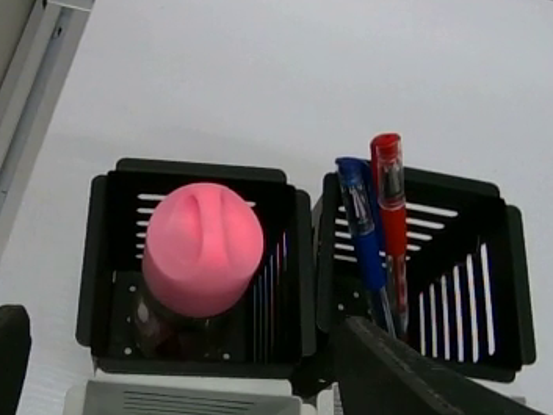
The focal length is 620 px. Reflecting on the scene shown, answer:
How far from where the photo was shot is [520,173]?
419 mm

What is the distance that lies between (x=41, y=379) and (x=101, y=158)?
133mm

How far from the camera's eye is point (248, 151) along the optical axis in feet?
1.25

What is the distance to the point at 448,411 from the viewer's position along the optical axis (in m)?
0.09

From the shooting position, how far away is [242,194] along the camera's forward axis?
0.827ft

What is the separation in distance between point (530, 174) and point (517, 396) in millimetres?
148

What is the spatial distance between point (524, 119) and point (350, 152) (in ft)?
0.43

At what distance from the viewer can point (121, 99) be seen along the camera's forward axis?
37.9cm

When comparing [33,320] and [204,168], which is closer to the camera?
[204,168]

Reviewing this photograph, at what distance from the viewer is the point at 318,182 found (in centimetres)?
38.1

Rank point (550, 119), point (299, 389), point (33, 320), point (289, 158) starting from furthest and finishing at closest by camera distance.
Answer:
point (550, 119)
point (289, 158)
point (33, 320)
point (299, 389)

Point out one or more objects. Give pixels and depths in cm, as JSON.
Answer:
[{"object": "side rail", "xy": [18, 144], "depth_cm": 37.2}, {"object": "blue pen", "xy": [362, 230], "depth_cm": 26.6}]

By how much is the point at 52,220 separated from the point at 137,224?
90 millimetres

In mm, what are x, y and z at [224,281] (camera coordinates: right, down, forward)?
(-17, 25, 203)

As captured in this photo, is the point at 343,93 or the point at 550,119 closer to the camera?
the point at 343,93

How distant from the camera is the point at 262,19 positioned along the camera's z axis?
43.3 centimetres

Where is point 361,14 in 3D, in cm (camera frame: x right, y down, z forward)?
(5.8, -13.4, 45.4)

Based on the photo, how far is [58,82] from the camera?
394 millimetres
